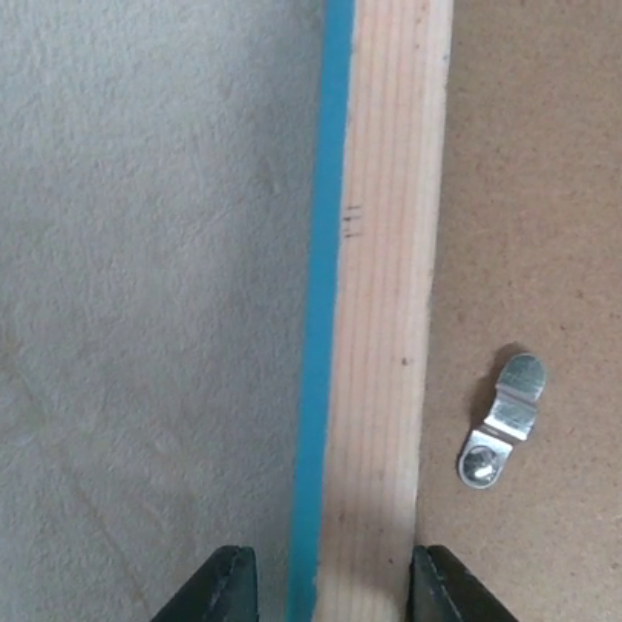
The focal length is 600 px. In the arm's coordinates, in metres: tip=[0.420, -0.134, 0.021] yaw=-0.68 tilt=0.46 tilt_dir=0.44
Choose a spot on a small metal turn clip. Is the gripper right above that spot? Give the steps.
Small metal turn clip: pixel (510, 420)
Spot straight below the gripper: (332, 581)
Gap right in the picture ≈ 0.032 m
Gap up in the picture ≈ 0.024 m
Picture right, in the arm's axes = (cos(yaw), sin(yaw)) = (cos(-0.68), sin(-0.68)) = (0.778, -0.629)
Picture up, in the arm's axes = (-sin(yaw), cos(yaw)) = (0.629, 0.778)
Move = gap right × picture right + gap up × picture up = 0.032 × (0.778, -0.629) + 0.024 × (0.629, 0.778) = (0.040, -0.001) m
Goal = tip + move = (0.420, -0.134) + (0.040, -0.001) = (0.460, -0.135) m
Length of the move = √(0.040² + (-0.001)²) = 0.040 m
Lined up (within 0.02 m)? 0.040 ≥ 0.02, so no
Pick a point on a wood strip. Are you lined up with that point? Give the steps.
Wood strip: pixel (402, 37)
Spot straight below the gripper: (332, 581)
Gap right in the picture ≈ 0.009 m
Gap up in the picture ≈ 0.081 m
Picture right, in the arm's axes = (cos(yaw), sin(yaw)) = (cos(-0.68), sin(-0.68)) = (0.778, -0.629)
Picture up, in the arm's axes = (-sin(yaw), cos(yaw)) = (0.629, 0.778)
Move = gap right × picture right + gap up × picture up = 0.009 × (0.778, -0.629) + 0.081 × (0.629, 0.778) = (0.058, 0.057) m
Goal = tip + move = (0.420, -0.134) + (0.058, 0.057) = (0.478, -0.077) m
Length of the move = √(0.058² + 0.057²) = 0.081 m
Lined up (within 0.02 m)? 0.081 ≥ 0.02, so no
